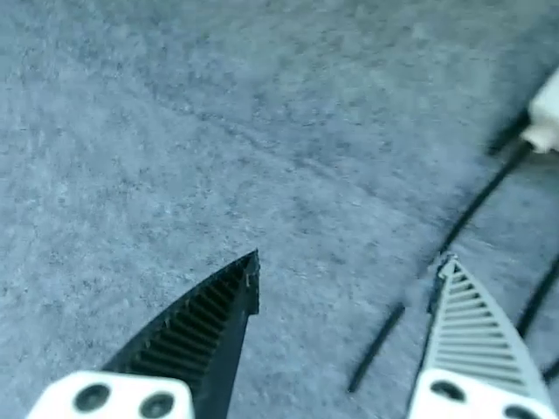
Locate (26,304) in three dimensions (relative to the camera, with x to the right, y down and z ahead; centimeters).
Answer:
(-13.8, 5.2, 21.6)

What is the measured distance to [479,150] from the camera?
17.8cm

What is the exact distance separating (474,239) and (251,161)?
11.0cm

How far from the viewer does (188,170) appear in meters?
0.206

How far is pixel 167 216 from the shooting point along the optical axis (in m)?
0.206

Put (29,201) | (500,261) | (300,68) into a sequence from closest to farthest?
(500,261), (300,68), (29,201)

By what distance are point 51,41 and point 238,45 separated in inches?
4.47

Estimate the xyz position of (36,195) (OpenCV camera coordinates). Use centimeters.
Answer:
(-13.6, -0.8, 22.2)

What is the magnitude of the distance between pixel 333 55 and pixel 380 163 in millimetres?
59

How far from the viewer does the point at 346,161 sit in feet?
0.621

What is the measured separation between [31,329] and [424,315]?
0.203m

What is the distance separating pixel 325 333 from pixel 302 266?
0.032 meters

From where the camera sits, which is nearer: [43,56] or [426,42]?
[426,42]

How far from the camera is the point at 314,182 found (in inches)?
7.54

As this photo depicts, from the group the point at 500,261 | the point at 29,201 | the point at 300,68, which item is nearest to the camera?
the point at 500,261

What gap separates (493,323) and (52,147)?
0.228 m

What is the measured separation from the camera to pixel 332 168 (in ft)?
0.625

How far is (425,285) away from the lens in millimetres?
176

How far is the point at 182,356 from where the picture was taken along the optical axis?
88mm

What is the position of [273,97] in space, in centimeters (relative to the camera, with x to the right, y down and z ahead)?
(-0.2, -5.7, 20.0)

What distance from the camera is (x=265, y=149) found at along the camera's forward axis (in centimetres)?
19.8

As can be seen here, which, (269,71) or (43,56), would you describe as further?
(43,56)
